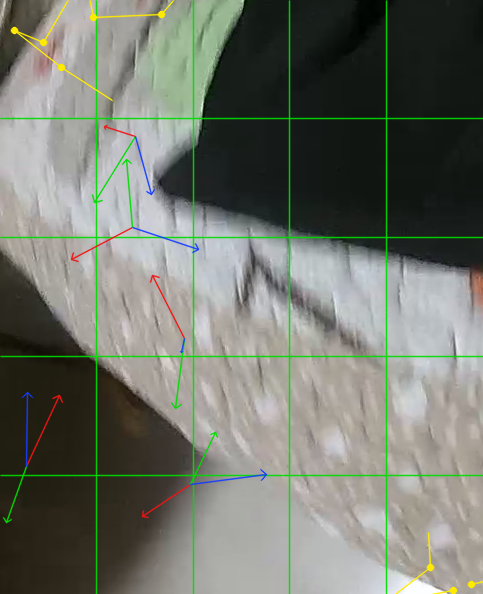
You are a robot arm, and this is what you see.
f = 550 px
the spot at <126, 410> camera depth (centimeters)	63
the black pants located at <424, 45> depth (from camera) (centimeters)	17
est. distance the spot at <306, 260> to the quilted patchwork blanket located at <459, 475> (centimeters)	9
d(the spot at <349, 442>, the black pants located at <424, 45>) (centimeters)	14
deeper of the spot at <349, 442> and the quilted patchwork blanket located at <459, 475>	spot at <349, 442>
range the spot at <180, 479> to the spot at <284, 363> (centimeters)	51
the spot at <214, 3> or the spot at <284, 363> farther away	spot at <214, 3>
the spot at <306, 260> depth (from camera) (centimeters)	20
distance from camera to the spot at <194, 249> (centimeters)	24
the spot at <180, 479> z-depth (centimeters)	67
